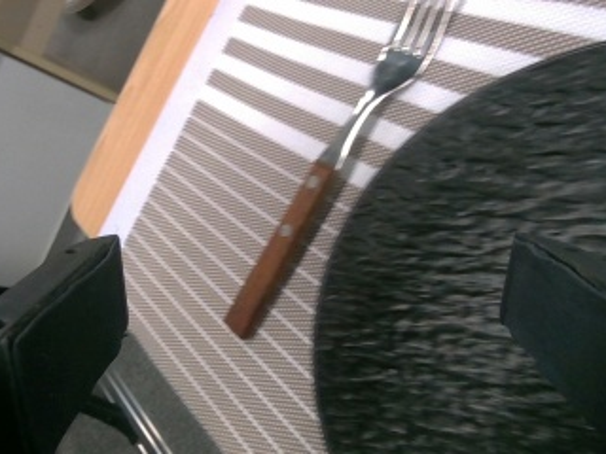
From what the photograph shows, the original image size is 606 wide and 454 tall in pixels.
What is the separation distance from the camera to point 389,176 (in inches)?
6.66

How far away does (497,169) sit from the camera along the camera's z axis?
156mm

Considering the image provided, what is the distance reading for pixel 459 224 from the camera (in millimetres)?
159

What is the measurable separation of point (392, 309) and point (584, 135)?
8.8 cm

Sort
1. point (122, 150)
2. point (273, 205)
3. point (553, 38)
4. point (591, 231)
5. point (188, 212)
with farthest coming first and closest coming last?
1. point (122, 150)
2. point (188, 212)
3. point (273, 205)
4. point (553, 38)
5. point (591, 231)

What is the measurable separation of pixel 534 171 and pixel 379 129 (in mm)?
72

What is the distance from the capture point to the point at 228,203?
24.1 cm

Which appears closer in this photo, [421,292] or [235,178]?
[421,292]

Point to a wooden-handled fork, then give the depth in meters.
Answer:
[328, 169], 0.197 meters

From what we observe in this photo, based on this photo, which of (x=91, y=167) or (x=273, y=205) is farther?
(x=91, y=167)

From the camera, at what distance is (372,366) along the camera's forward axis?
0.16 metres

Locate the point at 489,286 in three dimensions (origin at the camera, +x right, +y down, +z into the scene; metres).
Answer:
(0.067, 0.022, 0.154)

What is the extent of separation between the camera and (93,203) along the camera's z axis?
1.123ft

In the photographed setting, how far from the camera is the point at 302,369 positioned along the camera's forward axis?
19.8cm

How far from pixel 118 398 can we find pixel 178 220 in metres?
0.12

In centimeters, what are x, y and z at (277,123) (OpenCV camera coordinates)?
(-1.5, -5.9, 23.3)

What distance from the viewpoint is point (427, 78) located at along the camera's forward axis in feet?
0.64

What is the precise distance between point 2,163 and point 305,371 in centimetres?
125.9
